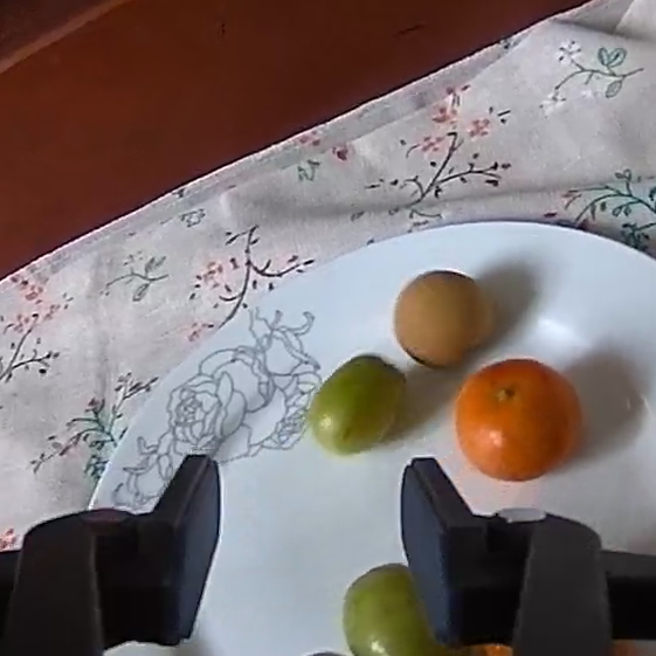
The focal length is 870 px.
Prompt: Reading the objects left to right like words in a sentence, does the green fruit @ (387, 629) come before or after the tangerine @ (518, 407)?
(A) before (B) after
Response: (A) before

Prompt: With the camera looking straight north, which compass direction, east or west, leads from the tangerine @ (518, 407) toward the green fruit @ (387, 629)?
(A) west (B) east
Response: (A) west

